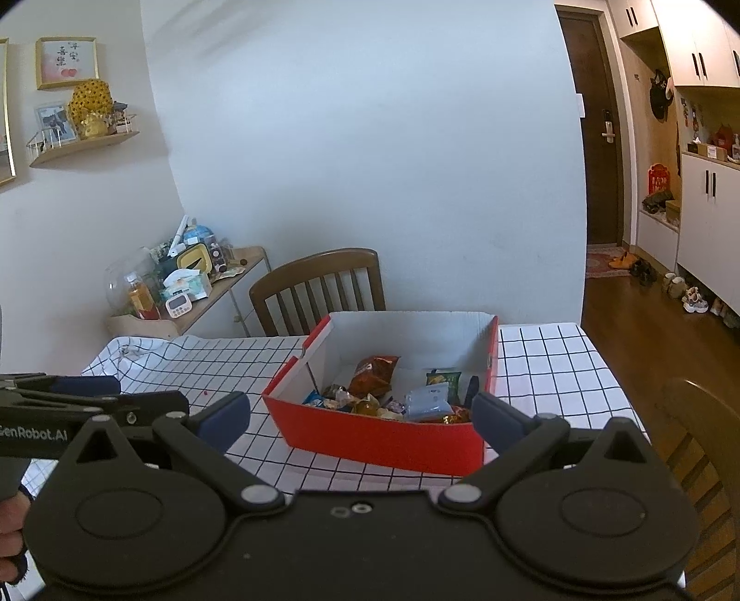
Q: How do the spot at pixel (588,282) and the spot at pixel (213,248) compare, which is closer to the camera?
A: The spot at pixel (213,248).
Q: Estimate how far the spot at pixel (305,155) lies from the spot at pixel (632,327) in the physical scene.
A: 2.0 m.
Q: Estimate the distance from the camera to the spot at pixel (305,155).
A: 1.1 m.
